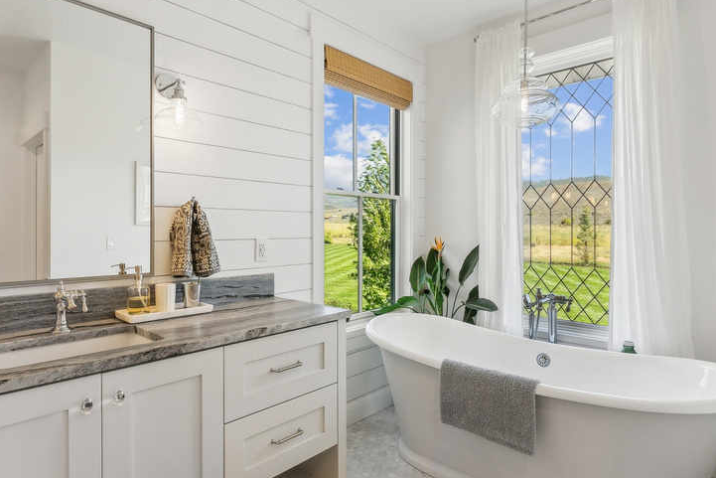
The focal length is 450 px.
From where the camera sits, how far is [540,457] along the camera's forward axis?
185cm

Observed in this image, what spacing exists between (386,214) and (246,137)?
1.36 m

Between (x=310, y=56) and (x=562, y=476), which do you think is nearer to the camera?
(x=562, y=476)

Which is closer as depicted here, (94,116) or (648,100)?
(94,116)

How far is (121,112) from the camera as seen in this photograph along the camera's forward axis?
1.82m

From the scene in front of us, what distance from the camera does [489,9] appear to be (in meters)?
2.86

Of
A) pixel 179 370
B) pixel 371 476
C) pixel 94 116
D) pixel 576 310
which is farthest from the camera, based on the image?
pixel 576 310

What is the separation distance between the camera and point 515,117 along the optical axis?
220 cm

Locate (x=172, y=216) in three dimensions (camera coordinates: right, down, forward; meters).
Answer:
(-0.81, -0.10, 1.97)

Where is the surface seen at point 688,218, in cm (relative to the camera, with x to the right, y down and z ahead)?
(169, -11, 227)

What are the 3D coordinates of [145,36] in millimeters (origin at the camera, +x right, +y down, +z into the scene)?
(-884, -846, 1881)

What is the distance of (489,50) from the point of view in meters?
2.92

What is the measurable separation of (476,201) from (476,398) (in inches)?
61.0

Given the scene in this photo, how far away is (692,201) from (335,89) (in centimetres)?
214

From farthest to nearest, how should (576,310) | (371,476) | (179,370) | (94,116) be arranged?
1. (576,310)
2. (371,476)
3. (94,116)
4. (179,370)

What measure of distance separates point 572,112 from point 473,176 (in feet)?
2.39

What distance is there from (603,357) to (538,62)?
1.80m

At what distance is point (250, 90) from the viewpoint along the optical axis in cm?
226

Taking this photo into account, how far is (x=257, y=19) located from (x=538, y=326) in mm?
2439

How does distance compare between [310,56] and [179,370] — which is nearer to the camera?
[179,370]

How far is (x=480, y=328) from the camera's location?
266 cm

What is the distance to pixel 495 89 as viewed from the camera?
2886 millimetres

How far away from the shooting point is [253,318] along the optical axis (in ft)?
5.80
